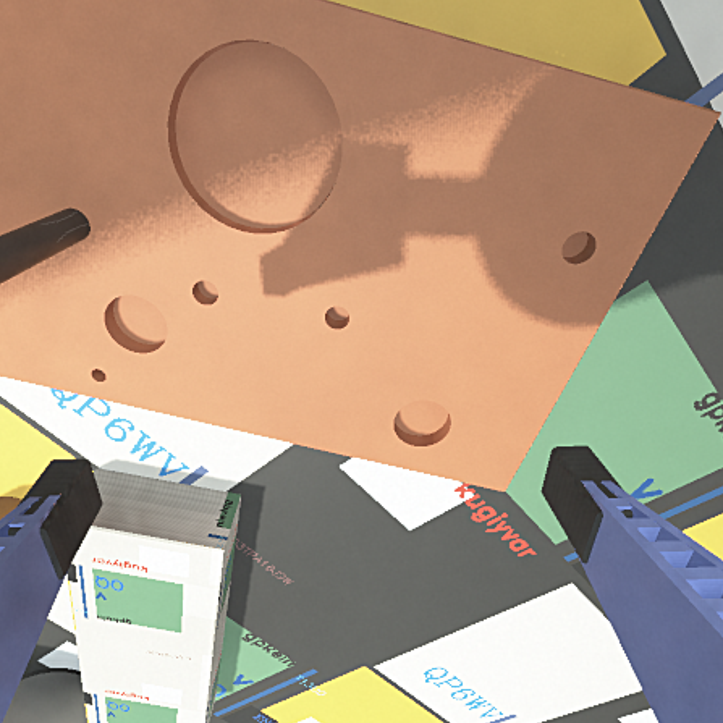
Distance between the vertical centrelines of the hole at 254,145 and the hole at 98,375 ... 10 centimetres
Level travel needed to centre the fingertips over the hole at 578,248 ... 7 centimetres
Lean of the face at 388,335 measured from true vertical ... 90°
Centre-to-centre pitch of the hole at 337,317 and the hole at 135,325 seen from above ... 7 centimetres
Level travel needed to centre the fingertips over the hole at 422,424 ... 5 centimetres
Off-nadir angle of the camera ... 29°
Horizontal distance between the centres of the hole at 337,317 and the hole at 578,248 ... 7 centimetres
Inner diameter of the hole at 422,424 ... 2 centimetres
